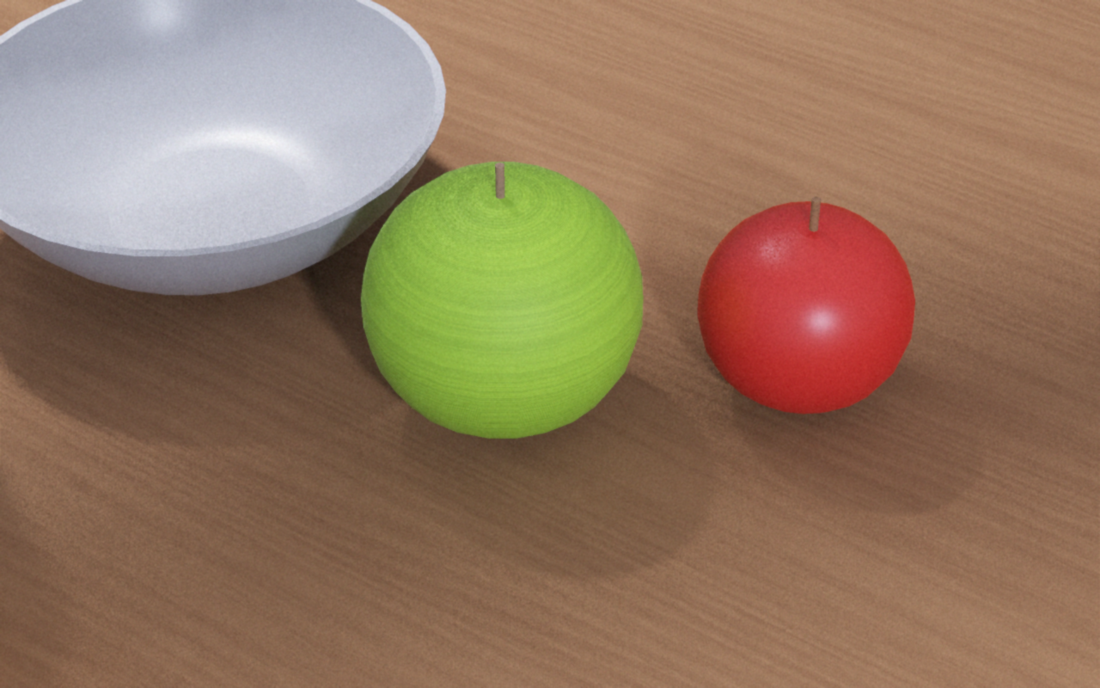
Q: What distance separates pixel column 924, row 686 from the camera? (in cm) Number only.
A: 53.7
Q: Tell me if the bowl near column 208, row 135 is beyond 100 centimeters from the camera. True or false?
A: False.
Q: What distance separates pixel column 889, row 231 from the camera? (in cm) Number only.
A: 67.9
Q: Could you work out the distance between the bowl near column 208, row 135 and pixel column 251, row 51? (in cm) Number only.
A: 3.2
Q: How far off is pixel column 1019, row 347 from whoever took this picture? (in cm) Number only.
A: 63.6
Q: What's the distance from my viewpoint to pixel column 251, row 51? (in cm) Number only.
A: 71.7
Q: Checking: how far is pixel column 902, row 597 from my camera right now? (in cm) Number only.
A: 56.0
